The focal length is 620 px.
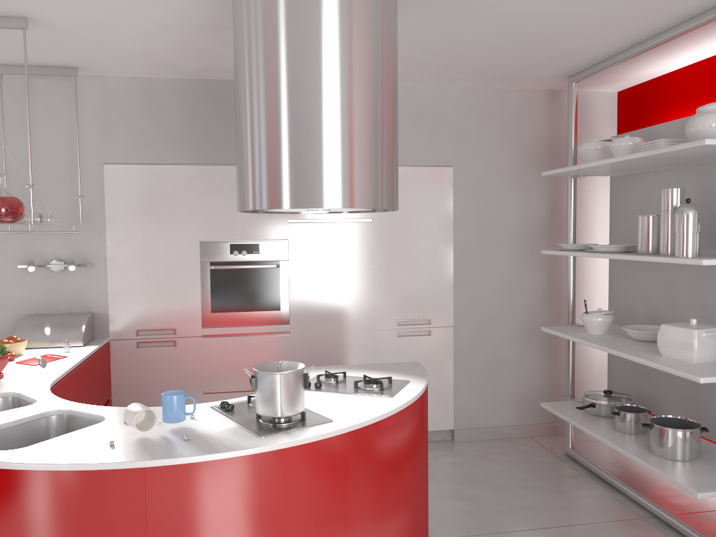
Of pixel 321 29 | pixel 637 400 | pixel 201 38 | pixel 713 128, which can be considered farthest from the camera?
pixel 637 400

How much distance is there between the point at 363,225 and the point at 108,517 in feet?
9.35

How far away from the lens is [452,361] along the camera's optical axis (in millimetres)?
4581

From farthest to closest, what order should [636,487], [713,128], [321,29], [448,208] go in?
[448,208], [636,487], [713,128], [321,29]

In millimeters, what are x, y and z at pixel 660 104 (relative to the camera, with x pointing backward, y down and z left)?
(-4215, -1115, -2056)

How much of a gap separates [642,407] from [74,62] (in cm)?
393

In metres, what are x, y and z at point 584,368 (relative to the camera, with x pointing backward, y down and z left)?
(-4.77, 0.77, -1.74)

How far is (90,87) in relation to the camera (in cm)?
403

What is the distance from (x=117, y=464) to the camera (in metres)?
1.87

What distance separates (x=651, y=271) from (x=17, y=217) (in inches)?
143

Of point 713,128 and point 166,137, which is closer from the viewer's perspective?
point 713,128

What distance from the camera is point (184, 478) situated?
1.92 m

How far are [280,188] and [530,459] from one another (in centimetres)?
298

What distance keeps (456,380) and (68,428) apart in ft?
9.36

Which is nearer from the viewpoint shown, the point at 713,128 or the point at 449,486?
the point at 713,128

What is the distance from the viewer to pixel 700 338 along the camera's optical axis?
2939 millimetres

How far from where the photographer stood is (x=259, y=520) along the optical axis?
2006mm

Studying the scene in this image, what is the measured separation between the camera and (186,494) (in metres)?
1.92

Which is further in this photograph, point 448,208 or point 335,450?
point 448,208

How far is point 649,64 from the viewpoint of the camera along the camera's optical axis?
3.92m

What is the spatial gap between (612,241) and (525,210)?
65 cm

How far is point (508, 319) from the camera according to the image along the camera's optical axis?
4639 millimetres

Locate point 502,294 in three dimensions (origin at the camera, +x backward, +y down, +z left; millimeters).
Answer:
(-4619, 190, -1075)
